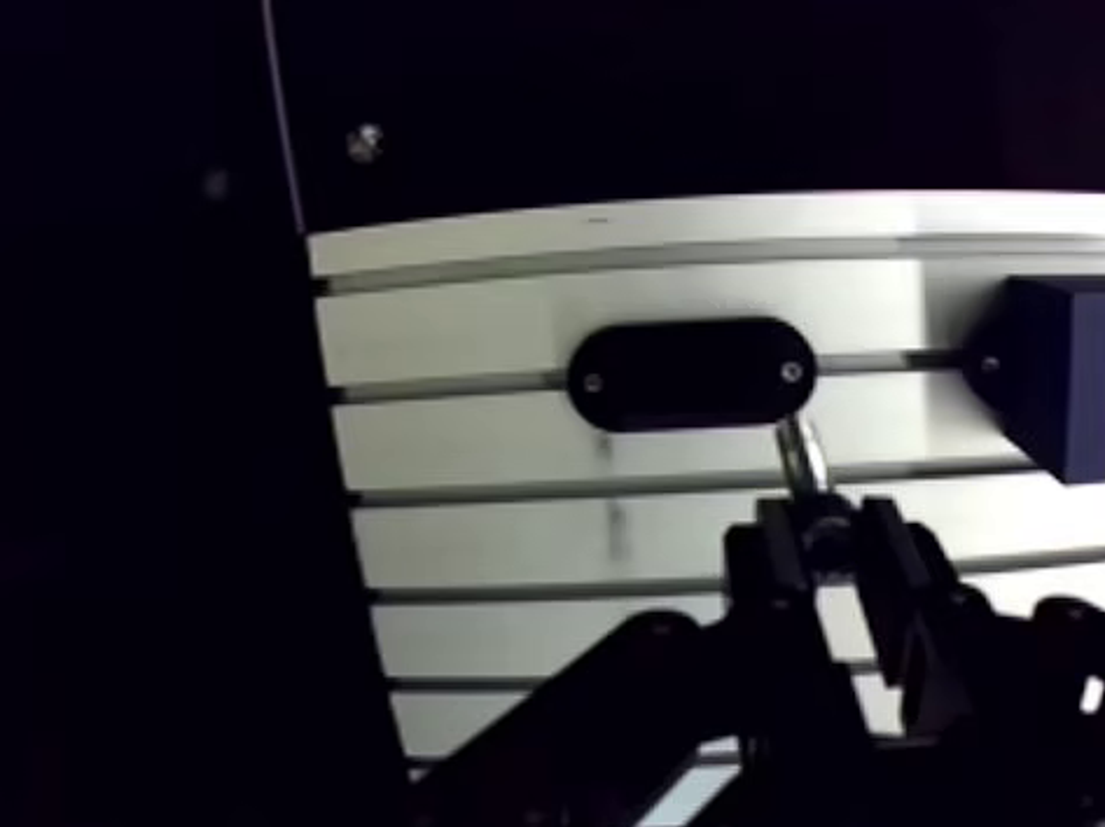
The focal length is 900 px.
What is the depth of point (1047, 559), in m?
0.409
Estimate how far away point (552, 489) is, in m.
0.401
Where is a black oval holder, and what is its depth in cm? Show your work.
Pixel: (690, 374)
Opposite edges: (563, 380), (818, 368)
Size in pixels = √((818 − 563)² + (380 − 368)²) = 255 px
True size ≈ 10.6 cm
Depth = focal length × true size ÷ size in pixels = 900 × 10.6 ÷ 255 = 37.4 cm
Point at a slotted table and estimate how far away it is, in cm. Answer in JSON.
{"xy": [503, 538], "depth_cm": 40.5}
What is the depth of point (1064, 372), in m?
0.314
